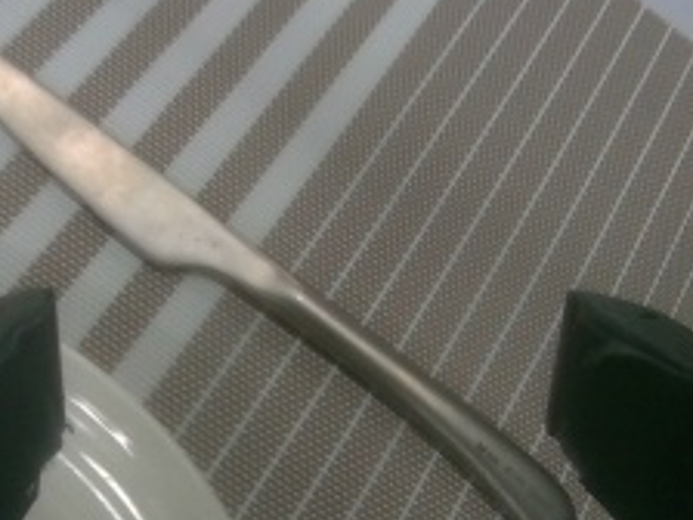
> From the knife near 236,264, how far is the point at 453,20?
12.0 centimetres
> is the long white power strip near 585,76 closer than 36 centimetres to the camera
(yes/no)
no long white power strip in this image
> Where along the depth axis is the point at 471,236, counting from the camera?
22.4 centimetres
